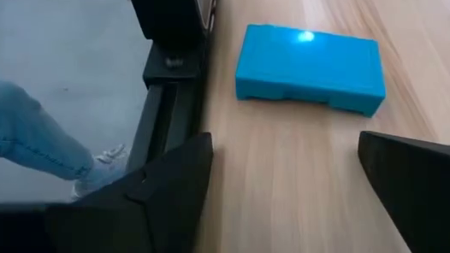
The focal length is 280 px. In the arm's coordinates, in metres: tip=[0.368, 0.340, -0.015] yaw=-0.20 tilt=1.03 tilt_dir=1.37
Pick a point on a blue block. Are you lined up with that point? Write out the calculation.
Blue block: pixel (300, 64)
Where the gripper would land if lowered vertically: (289, 147)
Gap right in the image ~ 0.006 m
Gap up in the image ~ 0.033 m
Image right, in the arm's axes = (cos(yaw), sin(yaw)) = (cos(-0.20), sin(-0.20)) = (0.980, -0.199)
Image up, in the arm's axes = (-sin(yaw), cos(yaw)) = (0.199, 0.980)
Move = gap right * image right + gap up * image up = 0.006 * (0.980, -0.199) + 0.033 * (0.199, 0.980) = (0.012, 0.031) m
Goal = tip + move = (0.368, 0.340) + (0.012, 0.031) = (0.380, 0.371) m
Length of the move = sqrt(0.012**2 + 0.031**2) = 0.033 m
Lined up (within 0.02 m)? 0.033 >= 0.02, so no
